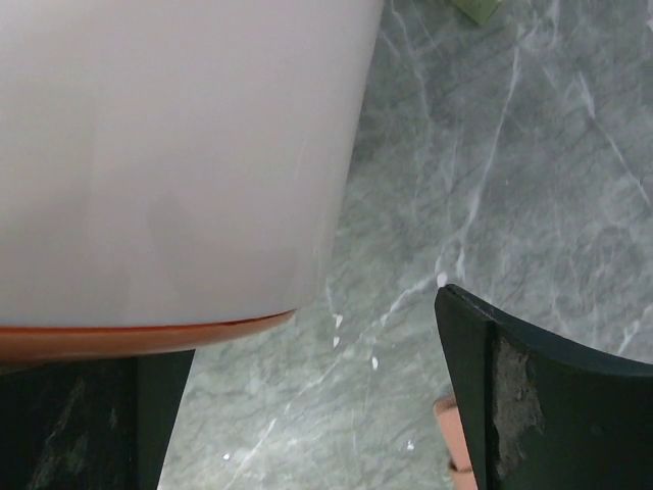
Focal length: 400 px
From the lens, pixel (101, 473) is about 8.5 cm away.
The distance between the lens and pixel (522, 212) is 27.9 cm.
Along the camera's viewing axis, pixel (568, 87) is 27.4 cm out.
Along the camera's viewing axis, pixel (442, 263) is 28.2 cm out.
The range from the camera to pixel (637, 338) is 28.3 cm.
